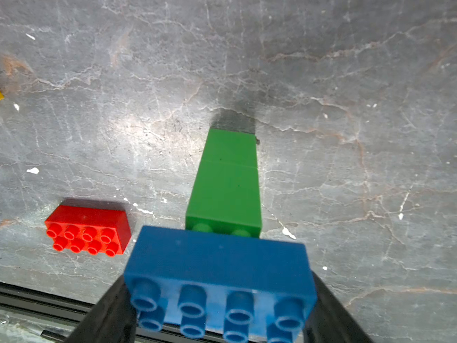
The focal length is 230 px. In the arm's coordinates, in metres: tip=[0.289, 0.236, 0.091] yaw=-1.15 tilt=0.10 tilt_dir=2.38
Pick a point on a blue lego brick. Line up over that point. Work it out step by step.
Blue lego brick: at (219, 260)
Where the gripper would land: (219, 284)
Gap right in the picture ≈ 0.000 m
Gap up in the picture ≈ 0.020 m
Picture right, in the arm's axes = (cos(yaw), sin(yaw)) = (cos(-1.15), sin(-1.15)) = (0.408, -0.913)
Picture up, in the arm's axes = (-sin(yaw), cos(yaw)) = (0.913, 0.408)
Move = gap right × picture right + gap up × picture up = 0.000 × (0.408, -0.913) + 0.020 × (0.913, 0.408) = (0.018, 0.008) m
New position = tip + move = (0.289, 0.236) + (0.018, 0.008) = (0.307, 0.244) m
Length of the move = √(0.018² + 0.008²) = 0.01970 m
Already lined up (within 0.02 m)? 0.01970 < 0.02, so yes
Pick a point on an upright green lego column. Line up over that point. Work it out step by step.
Upright green lego column: at (226, 182)
Where the gripper would land: (219, 284)
Gap right in the picture ≈ 0.000 m
Gap up in the picture ≈ 0.023 m
Picture right, in the arm's axes = (cos(yaw), sin(yaw)) = (cos(-1.15), sin(-1.15)) = (0.408, -0.913)
Picture up, in the arm's axes = (-sin(yaw), cos(yaw)) = (0.913, 0.408)
Move = gap right × picture right + gap up × picture up = 0.000 × (0.408, -0.913) + 0.023 × (0.913, 0.408) = (0.021, 0.009) m
New position = tip + move = (0.289, 0.236) + (0.021, 0.009) = (0.310, 0.245) m
Length of the move = √(0.021² + 0.009²) = 0.023 m
Already lined up (within 0.02 m)? 0.023 ≥ 0.02, so no
